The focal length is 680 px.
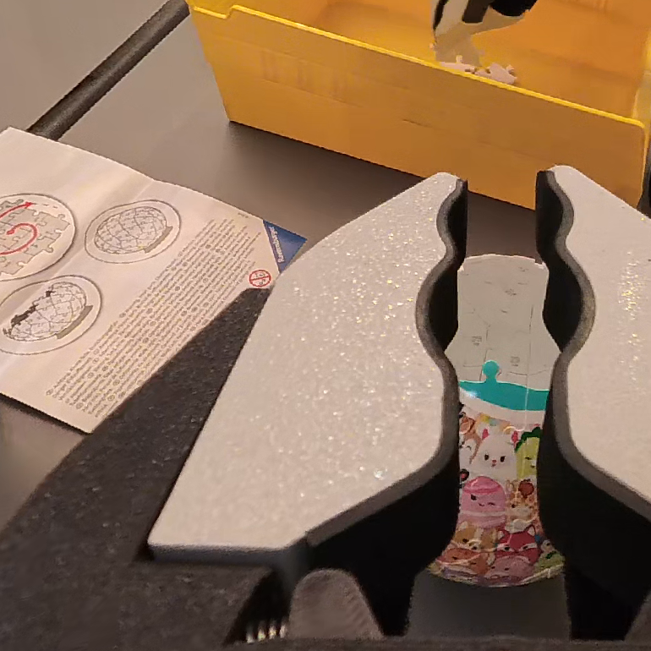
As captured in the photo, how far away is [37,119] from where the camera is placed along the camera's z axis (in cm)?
49.5

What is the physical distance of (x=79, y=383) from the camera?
38.2cm

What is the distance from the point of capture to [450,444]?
7.5 cm

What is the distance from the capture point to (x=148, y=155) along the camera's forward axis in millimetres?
474

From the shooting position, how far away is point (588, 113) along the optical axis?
13.34 inches

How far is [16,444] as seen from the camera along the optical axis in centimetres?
37.0

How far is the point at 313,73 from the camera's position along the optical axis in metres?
0.411

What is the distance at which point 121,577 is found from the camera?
0.071m

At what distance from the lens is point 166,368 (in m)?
0.091
